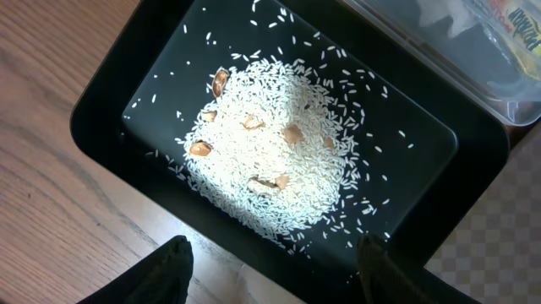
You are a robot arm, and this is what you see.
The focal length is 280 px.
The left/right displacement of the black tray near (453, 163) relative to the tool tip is 15.3 cm right.
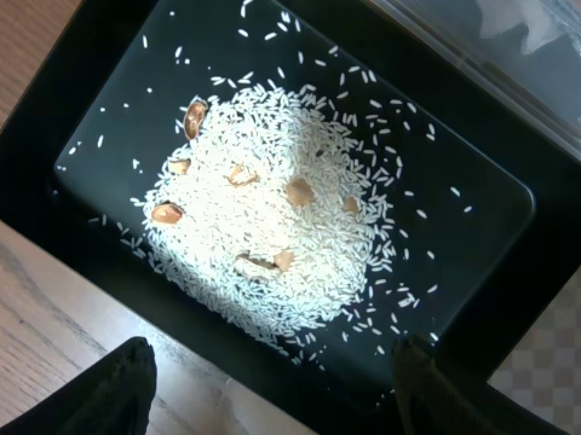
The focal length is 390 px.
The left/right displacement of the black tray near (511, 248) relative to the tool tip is 14.4 cm right.
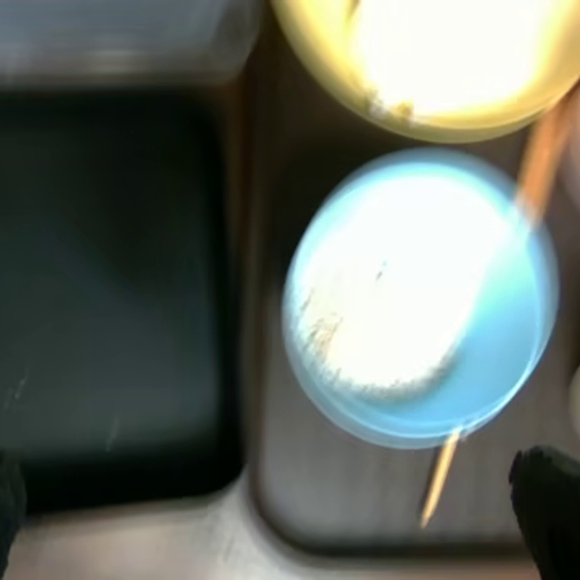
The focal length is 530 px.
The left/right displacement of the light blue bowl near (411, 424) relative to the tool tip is 7.1 cm right.
